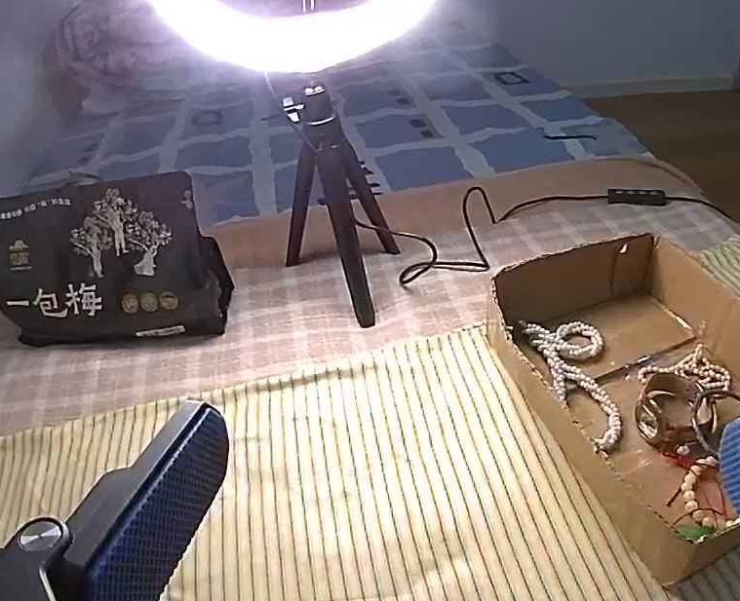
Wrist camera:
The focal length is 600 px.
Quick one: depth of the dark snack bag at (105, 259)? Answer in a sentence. Its depth is about 49.3 cm.
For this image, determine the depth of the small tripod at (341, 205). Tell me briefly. 50.7 cm, roughly.
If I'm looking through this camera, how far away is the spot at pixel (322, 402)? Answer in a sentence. It's roughly 45.0 cm from the lens.
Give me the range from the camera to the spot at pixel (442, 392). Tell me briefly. 44.7 cm from the camera.
